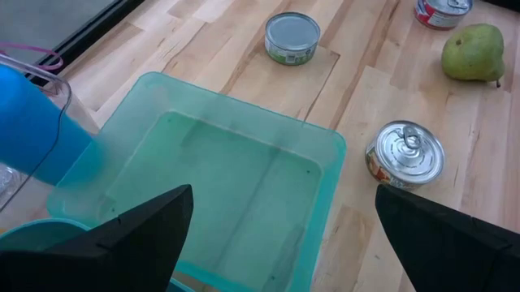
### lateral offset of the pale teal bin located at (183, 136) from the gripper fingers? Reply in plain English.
In the left-right direction, the pale teal bin located at (183, 136) is displaced from the claw by 118 mm to the left.

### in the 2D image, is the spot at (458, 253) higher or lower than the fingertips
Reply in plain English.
The spot at (458, 253) is lower in the 2D image.

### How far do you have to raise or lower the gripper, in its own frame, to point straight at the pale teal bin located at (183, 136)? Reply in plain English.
The TCP, moving up or down in the tool frame to center on the pale teal bin located at (183, 136), needs to go 50 mm down.

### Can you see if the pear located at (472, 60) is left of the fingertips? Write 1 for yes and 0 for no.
0

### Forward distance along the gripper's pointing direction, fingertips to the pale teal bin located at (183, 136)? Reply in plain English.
The remaining forward travel before the fingers are even with the pale teal bin located at (183, 136) is 241 mm.

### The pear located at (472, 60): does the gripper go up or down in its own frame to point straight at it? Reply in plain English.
For pointing at the pear located at (472, 60), the required vertical shift in the end effector's frame is up.

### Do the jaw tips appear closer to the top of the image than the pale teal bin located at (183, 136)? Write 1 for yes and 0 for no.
0.

